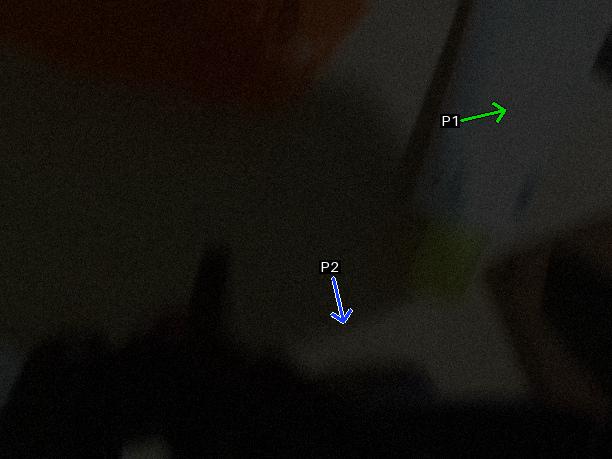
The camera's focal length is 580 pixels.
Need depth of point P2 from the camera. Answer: Somewhere near 9.8 in.
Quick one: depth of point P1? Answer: Somewhere near 7.9 in.
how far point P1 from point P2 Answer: The distance is about 4.2 in.
